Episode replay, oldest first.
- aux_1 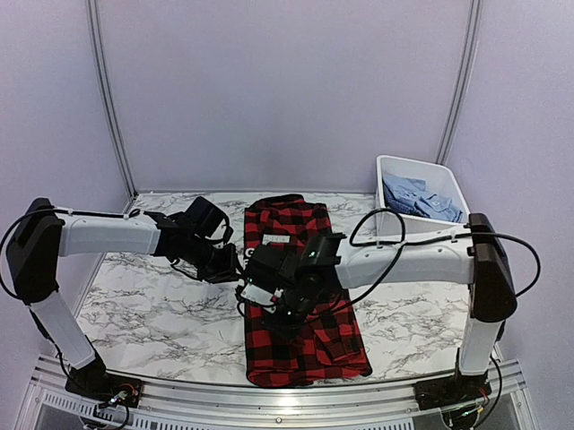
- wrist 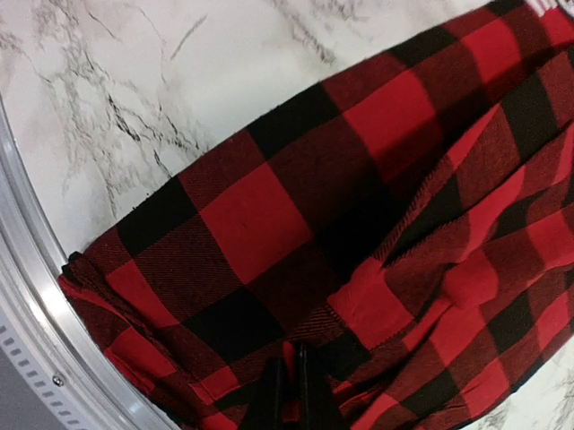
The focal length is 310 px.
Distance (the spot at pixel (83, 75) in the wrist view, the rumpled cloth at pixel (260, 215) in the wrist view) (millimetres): 122
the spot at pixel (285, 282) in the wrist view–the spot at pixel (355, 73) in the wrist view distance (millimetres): 103
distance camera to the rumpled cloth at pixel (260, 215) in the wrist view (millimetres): 132
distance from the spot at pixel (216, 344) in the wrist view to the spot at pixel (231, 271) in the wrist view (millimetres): 45
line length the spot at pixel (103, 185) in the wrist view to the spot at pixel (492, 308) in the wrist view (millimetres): 234
